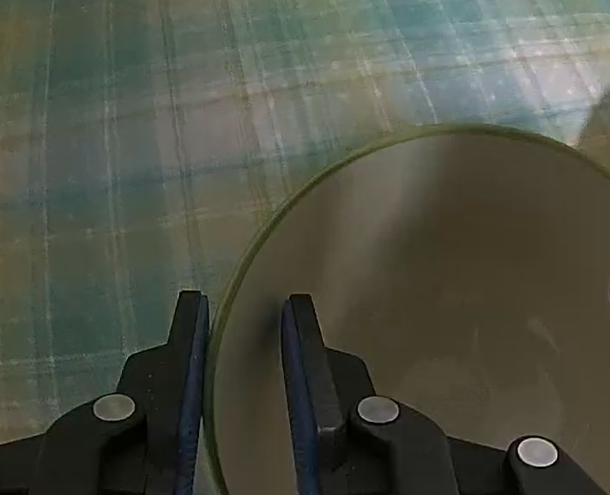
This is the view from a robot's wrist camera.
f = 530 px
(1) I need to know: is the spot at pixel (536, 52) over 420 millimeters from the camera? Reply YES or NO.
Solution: NO
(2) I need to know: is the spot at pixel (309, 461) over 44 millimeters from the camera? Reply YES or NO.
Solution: YES
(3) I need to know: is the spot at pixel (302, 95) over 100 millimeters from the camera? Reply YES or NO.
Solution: YES
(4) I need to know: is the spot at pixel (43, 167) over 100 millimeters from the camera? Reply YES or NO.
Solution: YES
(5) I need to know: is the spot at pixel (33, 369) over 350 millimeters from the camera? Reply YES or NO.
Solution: NO
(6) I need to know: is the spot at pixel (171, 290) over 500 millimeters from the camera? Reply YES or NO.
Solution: NO
